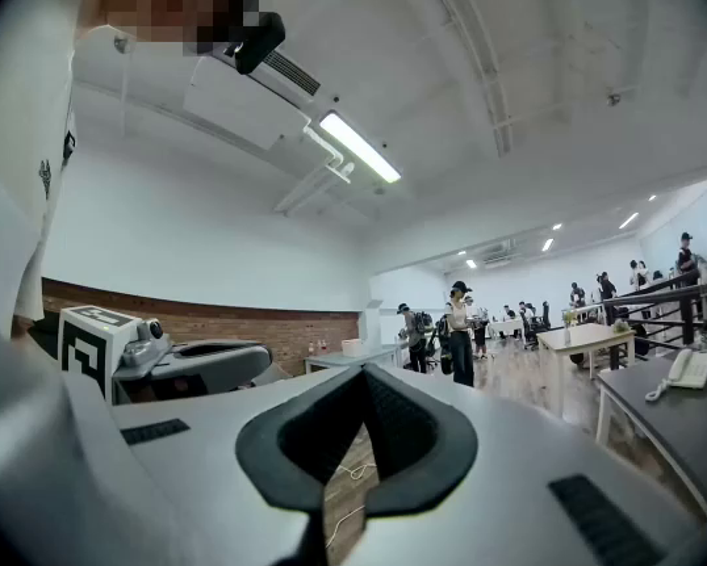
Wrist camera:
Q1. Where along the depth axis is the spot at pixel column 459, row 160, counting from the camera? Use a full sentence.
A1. From where the picture was taken, the spot at pixel column 459, row 160 is about 2.6 m away.

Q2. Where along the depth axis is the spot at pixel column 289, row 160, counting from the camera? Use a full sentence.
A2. From where the picture was taken, the spot at pixel column 289, row 160 is about 2.3 m away.

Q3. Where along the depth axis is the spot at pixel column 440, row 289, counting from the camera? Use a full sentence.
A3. From where the picture was taken, the spot at pixel column 440, row 289 is about 7.2 m away.

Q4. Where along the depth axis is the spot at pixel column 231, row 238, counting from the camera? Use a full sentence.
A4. From where the picture was taken, the spot at pixel column 231, row 238 is about 2.2 m away.

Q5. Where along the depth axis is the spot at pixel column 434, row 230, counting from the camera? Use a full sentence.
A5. From where the picture was taken, the spot at pixel column 434, row 230 is about 3.0 m away.

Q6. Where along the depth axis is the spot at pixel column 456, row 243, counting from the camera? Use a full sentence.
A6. From where the picture was taken, the spot at pixel column 456, row 243 is about 2.8 m away.

